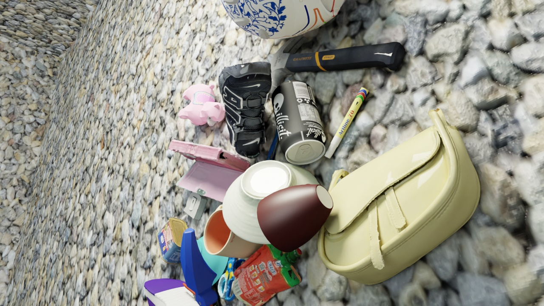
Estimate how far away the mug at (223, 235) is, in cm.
72.9
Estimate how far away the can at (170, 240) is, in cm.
93.2
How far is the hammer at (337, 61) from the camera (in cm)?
73.8
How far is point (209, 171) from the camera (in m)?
0.848
